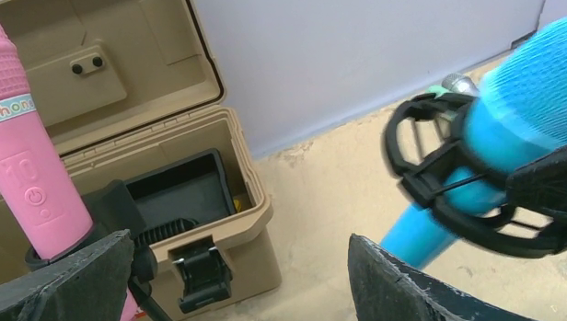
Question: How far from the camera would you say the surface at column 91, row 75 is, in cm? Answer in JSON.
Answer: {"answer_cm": 52.6}

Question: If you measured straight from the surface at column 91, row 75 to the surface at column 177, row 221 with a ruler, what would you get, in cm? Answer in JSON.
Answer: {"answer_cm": 23.0}

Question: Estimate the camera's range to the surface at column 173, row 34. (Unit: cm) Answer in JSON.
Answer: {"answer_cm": 54.0}

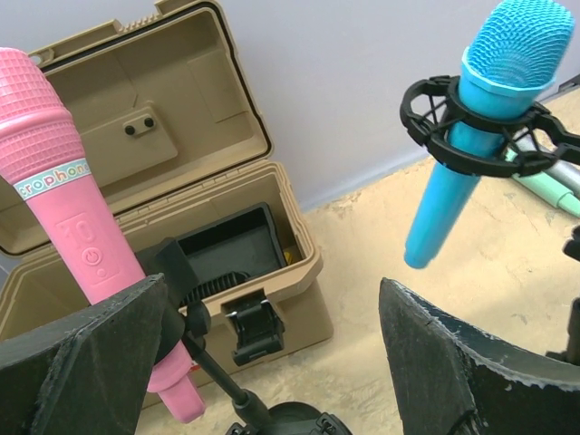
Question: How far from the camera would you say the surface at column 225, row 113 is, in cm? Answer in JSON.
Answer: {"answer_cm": 57.2}

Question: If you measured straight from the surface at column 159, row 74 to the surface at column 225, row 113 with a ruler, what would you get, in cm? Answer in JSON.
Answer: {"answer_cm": 10.2}

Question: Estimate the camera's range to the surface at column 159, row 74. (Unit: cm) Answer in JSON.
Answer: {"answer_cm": 51.9}

